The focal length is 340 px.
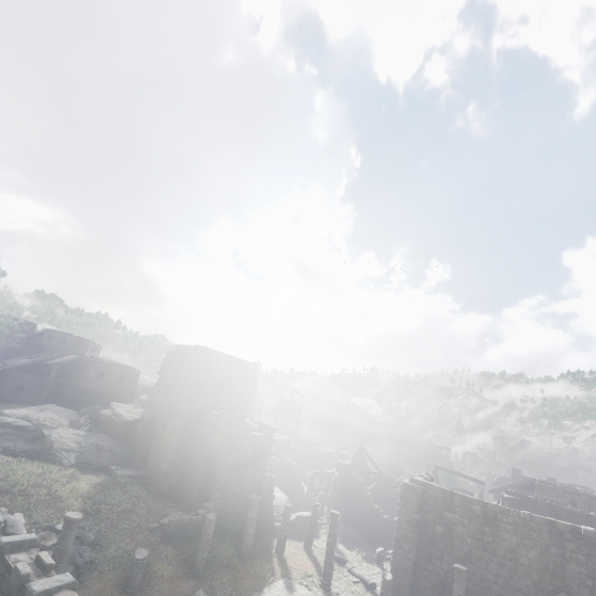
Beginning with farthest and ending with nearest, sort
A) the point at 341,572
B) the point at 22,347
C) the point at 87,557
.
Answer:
the point at 22,347 > the point at 341,572 > the point at 87,557

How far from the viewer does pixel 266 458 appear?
24.2 meters

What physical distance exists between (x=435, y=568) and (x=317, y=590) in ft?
22.2

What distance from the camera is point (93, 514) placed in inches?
681

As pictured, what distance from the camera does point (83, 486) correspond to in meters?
18.9

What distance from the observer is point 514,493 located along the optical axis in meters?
26.0

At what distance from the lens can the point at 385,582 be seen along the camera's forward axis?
17429 mm

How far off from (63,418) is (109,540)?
15001 millimetres

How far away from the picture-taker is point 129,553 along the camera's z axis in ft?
51.1

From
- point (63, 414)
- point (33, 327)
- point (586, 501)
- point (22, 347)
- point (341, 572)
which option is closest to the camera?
point (341, 572)

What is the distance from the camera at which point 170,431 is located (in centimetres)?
2489

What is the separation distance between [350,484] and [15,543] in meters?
29.6

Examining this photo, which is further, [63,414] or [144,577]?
[63,414]

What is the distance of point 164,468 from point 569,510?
93.5ft

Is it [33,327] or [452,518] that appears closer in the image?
[452,518]

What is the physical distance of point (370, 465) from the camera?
68.8 meters

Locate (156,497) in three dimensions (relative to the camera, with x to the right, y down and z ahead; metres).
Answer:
(-9.55, 13.56, 22.29)

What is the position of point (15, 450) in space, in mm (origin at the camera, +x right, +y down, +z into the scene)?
(-18469, 10132, 21608)

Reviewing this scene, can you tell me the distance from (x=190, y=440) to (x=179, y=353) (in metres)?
7.02

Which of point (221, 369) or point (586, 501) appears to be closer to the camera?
point (221, 369)

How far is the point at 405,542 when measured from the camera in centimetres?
1982

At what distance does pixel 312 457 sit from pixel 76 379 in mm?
36570

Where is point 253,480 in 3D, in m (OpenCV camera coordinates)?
(-3.13, 12.80, 23.14)
